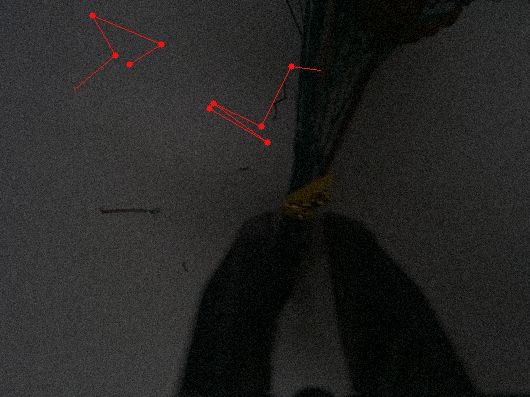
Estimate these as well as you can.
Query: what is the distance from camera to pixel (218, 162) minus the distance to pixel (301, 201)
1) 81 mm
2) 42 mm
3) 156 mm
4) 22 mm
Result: 4)
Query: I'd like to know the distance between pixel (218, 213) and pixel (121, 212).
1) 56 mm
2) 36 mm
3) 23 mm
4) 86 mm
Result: 2)
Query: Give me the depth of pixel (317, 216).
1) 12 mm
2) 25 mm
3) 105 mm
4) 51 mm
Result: 3)
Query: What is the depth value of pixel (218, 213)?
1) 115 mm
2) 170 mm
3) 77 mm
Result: 1)
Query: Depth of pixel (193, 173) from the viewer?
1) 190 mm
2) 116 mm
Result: 2)
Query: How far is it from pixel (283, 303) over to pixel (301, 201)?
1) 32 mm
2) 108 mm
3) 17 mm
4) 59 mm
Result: 1)
